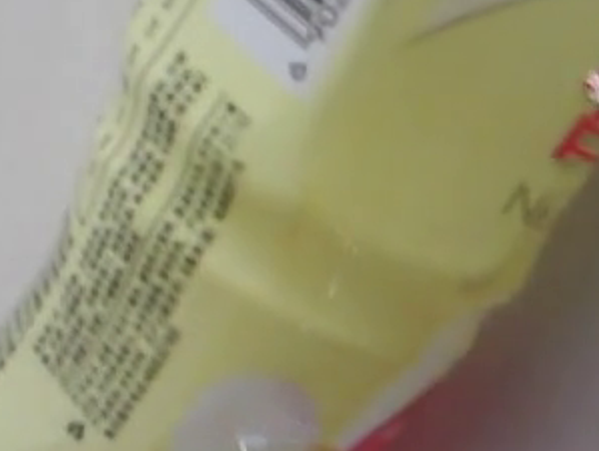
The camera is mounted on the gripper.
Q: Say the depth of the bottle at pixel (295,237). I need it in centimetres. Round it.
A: 11 centimetres
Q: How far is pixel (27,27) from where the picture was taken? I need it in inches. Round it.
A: 8 inches
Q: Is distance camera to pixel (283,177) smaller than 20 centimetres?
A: Yes
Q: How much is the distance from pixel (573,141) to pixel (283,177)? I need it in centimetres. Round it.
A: 3 centimetres
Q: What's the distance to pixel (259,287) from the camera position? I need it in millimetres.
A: 112 millimetres
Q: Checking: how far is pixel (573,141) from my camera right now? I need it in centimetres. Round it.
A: 11 centimetres
